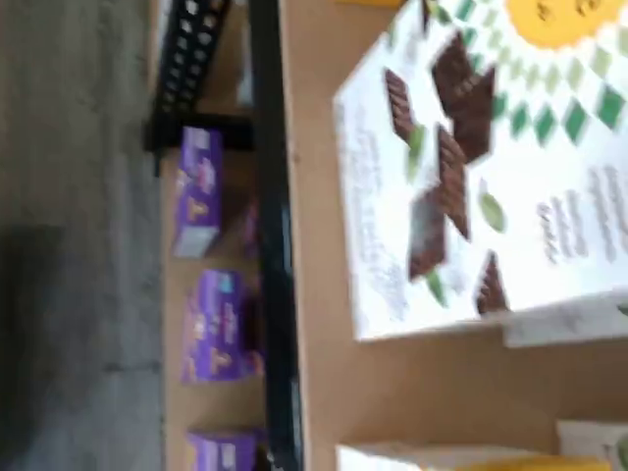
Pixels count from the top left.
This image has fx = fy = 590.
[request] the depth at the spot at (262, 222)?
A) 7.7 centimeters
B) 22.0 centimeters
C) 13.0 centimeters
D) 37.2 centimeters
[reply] D
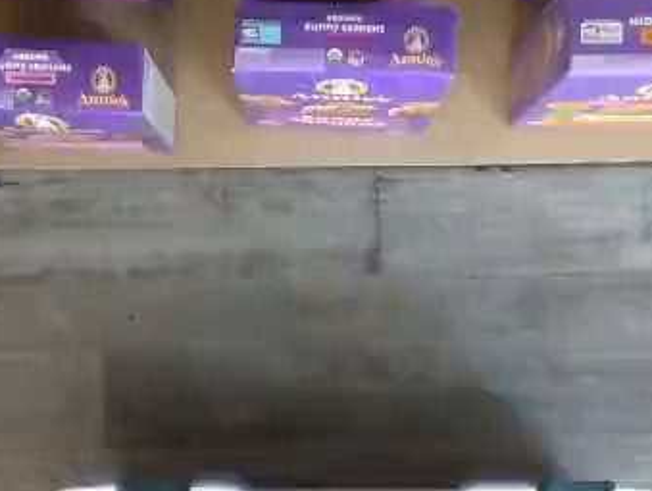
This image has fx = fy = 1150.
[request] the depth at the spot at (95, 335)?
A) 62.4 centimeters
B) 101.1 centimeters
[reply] B
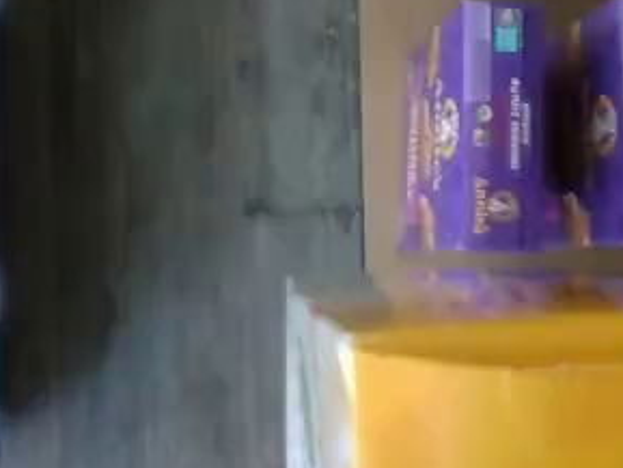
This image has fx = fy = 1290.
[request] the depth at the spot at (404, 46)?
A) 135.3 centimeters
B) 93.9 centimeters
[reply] B
